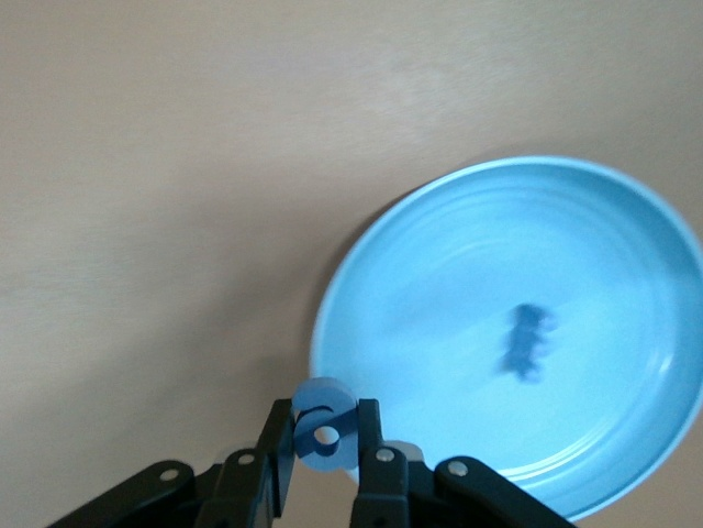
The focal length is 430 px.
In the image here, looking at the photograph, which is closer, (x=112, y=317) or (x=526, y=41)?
(x=526, y=41)

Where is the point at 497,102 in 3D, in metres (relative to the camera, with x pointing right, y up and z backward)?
(0.068, 0.077, -0.201)

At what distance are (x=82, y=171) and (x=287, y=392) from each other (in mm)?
149

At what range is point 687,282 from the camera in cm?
20.2

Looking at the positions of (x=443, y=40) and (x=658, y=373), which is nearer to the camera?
(x=443, y=40)

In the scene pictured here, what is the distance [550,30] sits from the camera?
194mm

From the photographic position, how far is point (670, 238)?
196mm

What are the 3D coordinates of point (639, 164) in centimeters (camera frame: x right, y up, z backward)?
(14.2, 5.0, -20.9)

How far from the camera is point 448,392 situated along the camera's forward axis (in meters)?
0.229

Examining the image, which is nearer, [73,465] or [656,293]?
[656,293]

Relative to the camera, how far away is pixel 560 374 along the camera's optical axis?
0.749 ft

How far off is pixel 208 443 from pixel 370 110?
197 mm

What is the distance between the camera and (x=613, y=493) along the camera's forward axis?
0.734 ft

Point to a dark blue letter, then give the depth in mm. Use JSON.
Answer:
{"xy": [527, 342], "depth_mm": 217}

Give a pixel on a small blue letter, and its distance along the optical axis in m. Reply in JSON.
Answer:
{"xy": [321, 439], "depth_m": 0.147}

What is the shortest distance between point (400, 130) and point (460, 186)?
0.040 meters

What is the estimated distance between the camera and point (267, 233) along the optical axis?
21.1cm

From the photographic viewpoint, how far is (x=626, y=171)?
0.210m

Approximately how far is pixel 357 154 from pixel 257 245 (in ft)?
0.218
